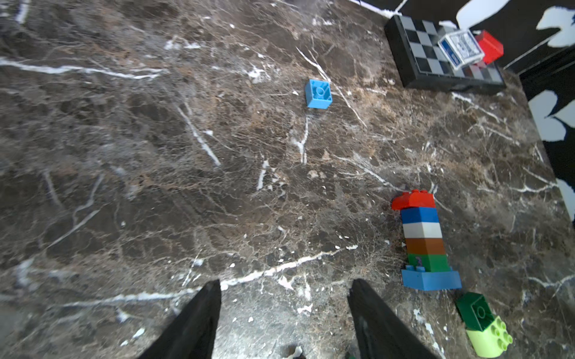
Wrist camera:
<question>How far to the left or right of where the gripper is pointing is the blue lego brick at (318, 92)?
a. right by 5.4 cm b. left by 5.4 cm</question>
<answer>a. right by 5.4 cm</answer>
<question>Does the end effector have to travel left to line up with the light blue brick at (424, 281)?
a. No b. Yes</question>
<answer>a. No</answer>
<question>Seen from my wrist camera, is the blue lego brick at (318, 92) above or below my line, and how far?
a. down by 5.4 cm b. up by 5.4 cm</question>
<answer>b. up by 5.4 cm</answer>
